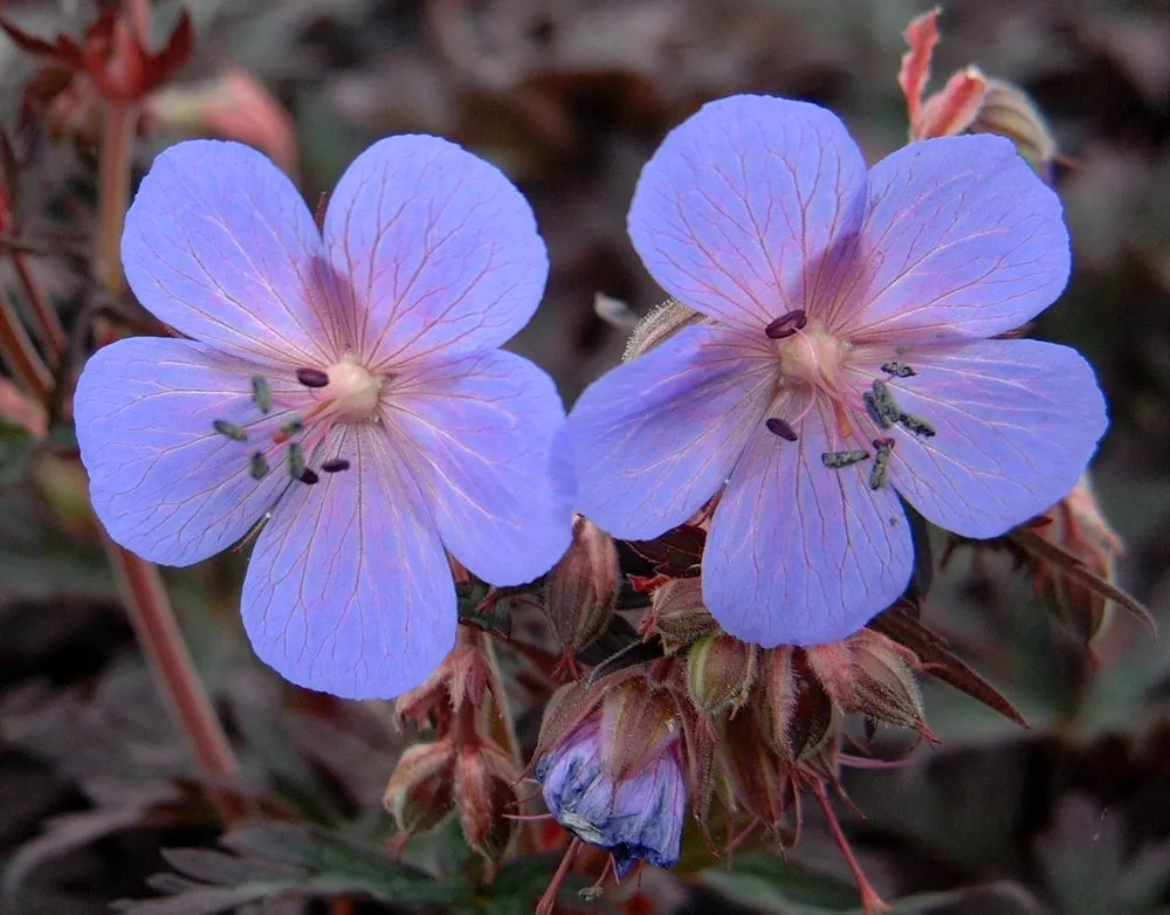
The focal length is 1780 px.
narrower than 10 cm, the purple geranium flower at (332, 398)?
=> yes
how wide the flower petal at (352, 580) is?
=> 1.6 cm
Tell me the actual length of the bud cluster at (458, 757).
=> 1.7 cm
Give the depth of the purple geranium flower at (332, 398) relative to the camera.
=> 14.2 cm
